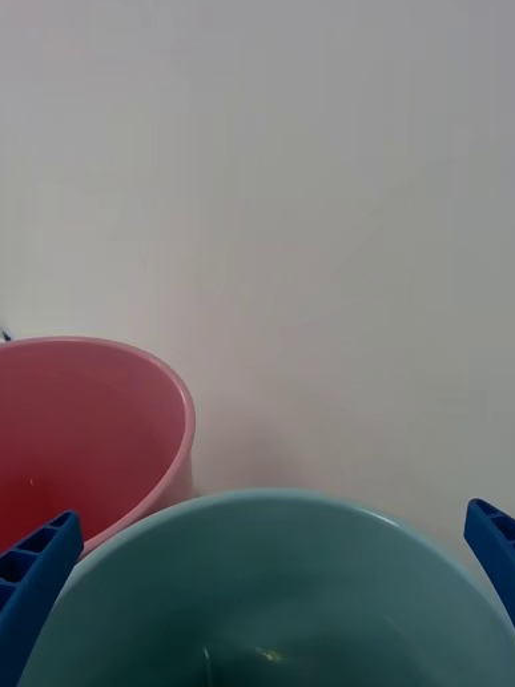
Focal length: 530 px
Prompt: What depth does the camera see the point at x=316, y=374 at?
Response: 360 mm.

Prompt: Give me the range from the camera to the point at x=399, y=683.
Response: 204 mm.

Prompt: Give the depth of the point at x=334, y=284 relative to the camera.
Response: 320 mm.

Prompt: In this picture, how far from the camera is the point at x=93, y=269?
Response: 513 mm.

Prompt: Please report the distance between the lens and the point at x=346, y=639.
Response: 221 mm.

